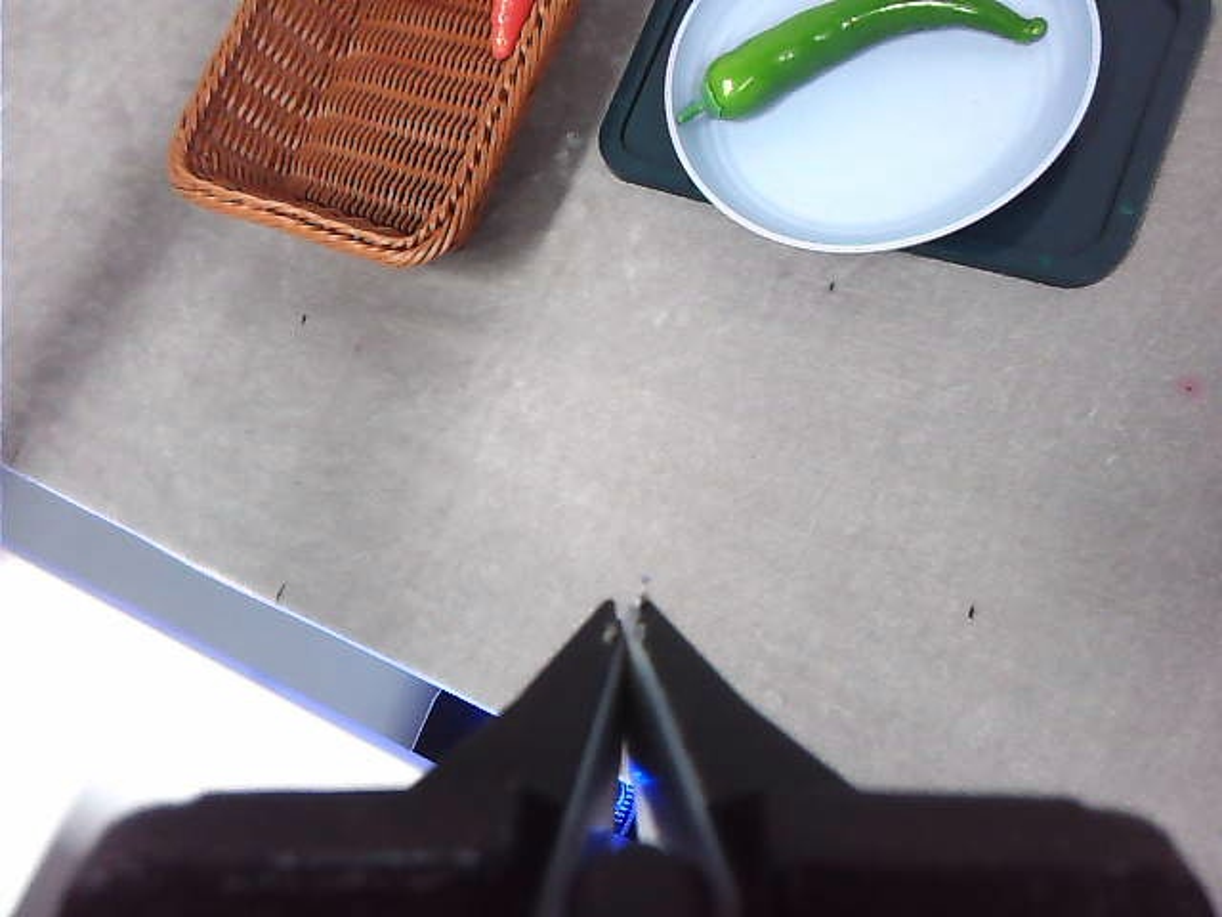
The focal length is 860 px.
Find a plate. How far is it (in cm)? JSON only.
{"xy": [930, 128], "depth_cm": 42.0}
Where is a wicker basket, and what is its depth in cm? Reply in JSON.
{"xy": [350, 125], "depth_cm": 51.3}
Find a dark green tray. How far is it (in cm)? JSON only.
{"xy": [1066, 230], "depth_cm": 39.4}
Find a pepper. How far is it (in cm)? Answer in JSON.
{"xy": [774, 62], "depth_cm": 42.1}
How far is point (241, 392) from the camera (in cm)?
51.0
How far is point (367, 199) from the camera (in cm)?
49.6
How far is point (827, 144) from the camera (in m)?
0.433
